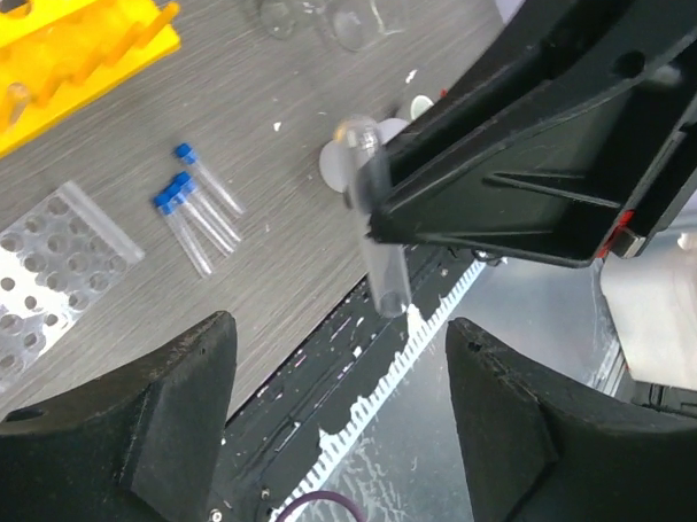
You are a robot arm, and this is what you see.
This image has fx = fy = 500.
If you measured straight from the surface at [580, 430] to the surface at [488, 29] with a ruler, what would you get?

839 millimeters

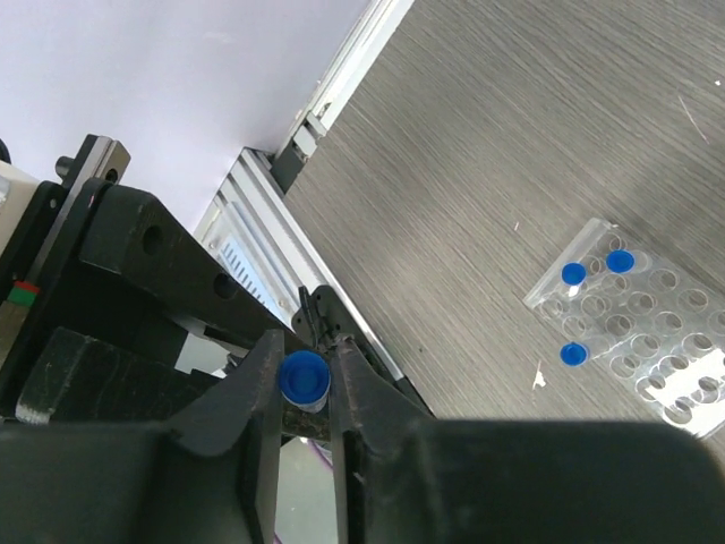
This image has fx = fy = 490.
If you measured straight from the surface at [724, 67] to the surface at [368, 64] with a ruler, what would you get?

288 millimeters

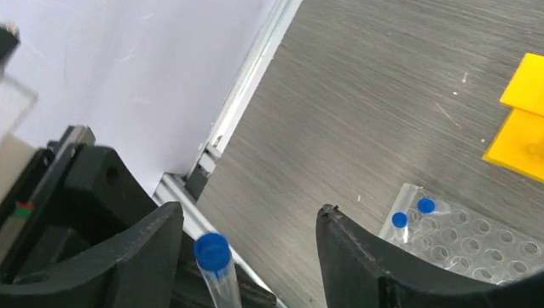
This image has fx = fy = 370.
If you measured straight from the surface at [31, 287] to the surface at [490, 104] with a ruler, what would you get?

404 millimeters

